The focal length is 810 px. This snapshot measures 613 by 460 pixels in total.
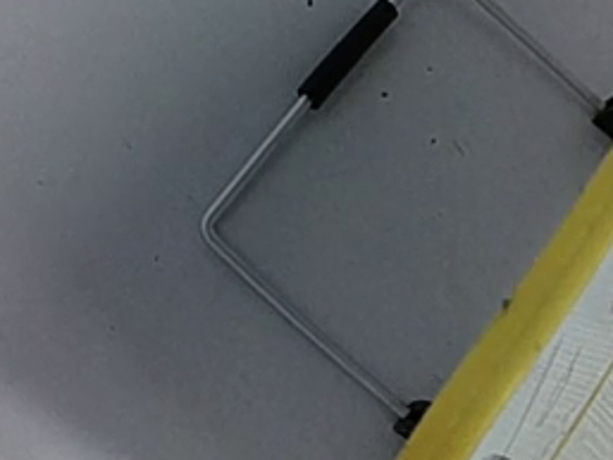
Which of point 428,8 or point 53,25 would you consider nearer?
point 53,25

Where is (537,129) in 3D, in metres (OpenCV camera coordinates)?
(0.095, -0.041, 0.323)

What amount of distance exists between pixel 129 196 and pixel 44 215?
1.22 inches

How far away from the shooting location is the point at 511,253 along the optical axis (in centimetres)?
30.7

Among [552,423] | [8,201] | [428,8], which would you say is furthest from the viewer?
[428,8]

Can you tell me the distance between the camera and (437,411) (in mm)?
75

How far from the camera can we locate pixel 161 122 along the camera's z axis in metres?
0.288

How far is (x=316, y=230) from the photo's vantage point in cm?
29.2

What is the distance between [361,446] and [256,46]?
0.152 m

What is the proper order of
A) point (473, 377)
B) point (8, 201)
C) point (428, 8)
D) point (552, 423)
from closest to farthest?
point (473, 377) → point (8, 201) → point (552, 423) → point (428, 8)

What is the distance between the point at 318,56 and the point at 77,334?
0.138 meters

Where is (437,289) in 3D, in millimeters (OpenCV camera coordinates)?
(48, 22, 297)

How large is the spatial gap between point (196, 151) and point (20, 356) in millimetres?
95

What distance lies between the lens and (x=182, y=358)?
272 mm

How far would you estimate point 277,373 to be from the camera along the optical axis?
0.910ft

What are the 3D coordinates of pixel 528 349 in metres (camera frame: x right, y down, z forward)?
(0.021, 0.012, 0.075)

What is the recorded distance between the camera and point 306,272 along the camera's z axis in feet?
0.945

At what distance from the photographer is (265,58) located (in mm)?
303

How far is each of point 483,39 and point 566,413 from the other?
0.157 m

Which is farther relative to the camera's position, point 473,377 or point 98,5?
point 98,5

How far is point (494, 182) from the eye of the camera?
1.025 feet

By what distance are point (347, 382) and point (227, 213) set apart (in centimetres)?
7.3

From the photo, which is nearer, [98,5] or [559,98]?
[98,5]
